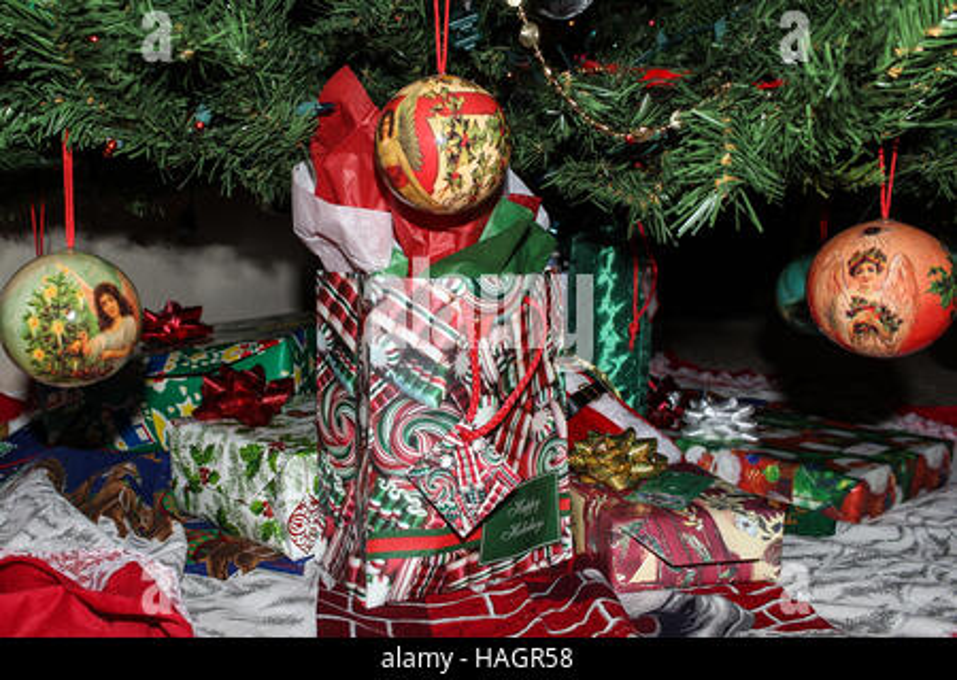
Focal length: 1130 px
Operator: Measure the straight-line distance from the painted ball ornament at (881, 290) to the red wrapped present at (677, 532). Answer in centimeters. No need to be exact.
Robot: Measured in 3D, the distance from the painted ball ornament at (881, 290) to the red wrapped present at (677, 532) is 20 centimeters.
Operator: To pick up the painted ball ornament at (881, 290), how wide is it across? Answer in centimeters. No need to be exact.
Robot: From the image, the width of the painted ball ornament at (881, 290) is estimated at 8 centimeters.
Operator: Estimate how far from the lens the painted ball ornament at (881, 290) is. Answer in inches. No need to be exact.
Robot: The z-distance from the camera to the painted ball ornament at (881, 290) is 25 inches.
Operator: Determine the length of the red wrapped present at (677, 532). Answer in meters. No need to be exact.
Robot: The span of the red wrapped present at (677, 532) along its longest direction is 0.13 meters.
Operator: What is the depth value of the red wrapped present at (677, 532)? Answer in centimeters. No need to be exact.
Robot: The red wrapped present at (677, 532) is at a depth of 72 centimeters.
